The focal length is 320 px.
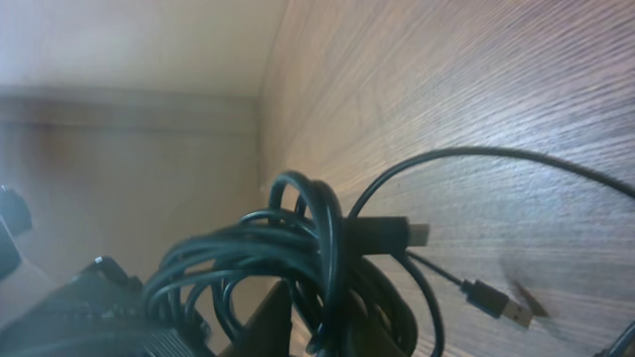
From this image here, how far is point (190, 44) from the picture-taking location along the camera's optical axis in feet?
2.251

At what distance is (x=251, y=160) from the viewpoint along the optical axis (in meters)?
0.913

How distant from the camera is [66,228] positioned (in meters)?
0.768

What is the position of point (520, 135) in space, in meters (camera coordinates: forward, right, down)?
(0.166, 0.107, -0.022)

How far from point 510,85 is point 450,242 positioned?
0.103 metres

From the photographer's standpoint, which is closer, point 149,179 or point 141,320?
point 141,320

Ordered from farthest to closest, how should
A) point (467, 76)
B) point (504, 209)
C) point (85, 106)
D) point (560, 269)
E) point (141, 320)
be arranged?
point (85, 106)
point (467, 76)
point (504, 209)
point (560, 269)
point (141, 320)

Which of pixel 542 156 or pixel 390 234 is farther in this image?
pixel 542 156

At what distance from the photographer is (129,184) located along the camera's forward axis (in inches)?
32.24

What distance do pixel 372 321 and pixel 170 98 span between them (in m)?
0.942

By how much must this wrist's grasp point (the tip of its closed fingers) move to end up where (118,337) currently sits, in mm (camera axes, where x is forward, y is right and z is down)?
(21, -71, 23)

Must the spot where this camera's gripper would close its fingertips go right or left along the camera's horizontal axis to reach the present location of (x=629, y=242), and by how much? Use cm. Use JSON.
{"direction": "right", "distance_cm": 12.3}

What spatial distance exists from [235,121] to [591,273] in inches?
34.52

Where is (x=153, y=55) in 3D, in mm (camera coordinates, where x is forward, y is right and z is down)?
(709, -357, -272)

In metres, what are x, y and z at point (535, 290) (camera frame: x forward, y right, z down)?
(0.161, 0.111, 0.057)

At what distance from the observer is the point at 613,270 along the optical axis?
0.425 feet

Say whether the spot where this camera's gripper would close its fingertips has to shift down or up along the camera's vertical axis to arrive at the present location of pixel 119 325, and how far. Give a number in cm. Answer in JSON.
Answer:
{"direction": "down", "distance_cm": 2.1}

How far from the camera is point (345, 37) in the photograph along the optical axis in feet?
1.191

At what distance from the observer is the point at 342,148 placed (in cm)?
37.8

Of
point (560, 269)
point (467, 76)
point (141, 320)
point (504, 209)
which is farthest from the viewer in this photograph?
point (467, 76)

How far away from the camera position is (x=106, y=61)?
0.719 metres

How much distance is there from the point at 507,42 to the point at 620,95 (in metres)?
0.064

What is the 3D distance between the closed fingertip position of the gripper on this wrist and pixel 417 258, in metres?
0.176

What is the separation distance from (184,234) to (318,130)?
0.556 meters

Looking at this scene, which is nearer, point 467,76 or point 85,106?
point 467,76

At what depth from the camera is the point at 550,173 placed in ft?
0.501

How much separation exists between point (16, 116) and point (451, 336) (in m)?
1.037
